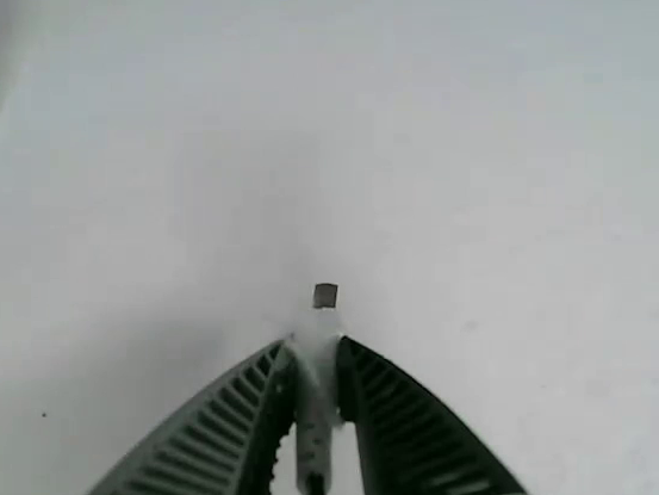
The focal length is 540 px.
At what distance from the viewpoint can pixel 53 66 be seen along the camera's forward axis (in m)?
0.20

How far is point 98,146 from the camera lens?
0.19m

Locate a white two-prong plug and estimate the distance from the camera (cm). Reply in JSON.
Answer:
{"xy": [314, 395], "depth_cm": 12.2}

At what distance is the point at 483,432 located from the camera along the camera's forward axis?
16.3 cm

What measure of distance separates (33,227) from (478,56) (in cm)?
18.1

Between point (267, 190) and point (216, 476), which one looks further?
point (267, 190)

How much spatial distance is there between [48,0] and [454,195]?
179 mm

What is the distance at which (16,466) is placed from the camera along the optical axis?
0.15m

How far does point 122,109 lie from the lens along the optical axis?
199 millimetres

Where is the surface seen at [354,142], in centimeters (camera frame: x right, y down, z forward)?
(0.9, -3.9, 20.2)

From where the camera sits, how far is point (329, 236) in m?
0.18

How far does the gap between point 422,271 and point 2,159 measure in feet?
0.49

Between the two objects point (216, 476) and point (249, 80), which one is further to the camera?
point (249, 80)

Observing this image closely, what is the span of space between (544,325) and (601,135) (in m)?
0.09

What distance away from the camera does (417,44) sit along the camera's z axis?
0.23 meters

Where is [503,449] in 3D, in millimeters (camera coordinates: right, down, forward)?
(51, 59, 162)

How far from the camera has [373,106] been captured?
0.688 ft
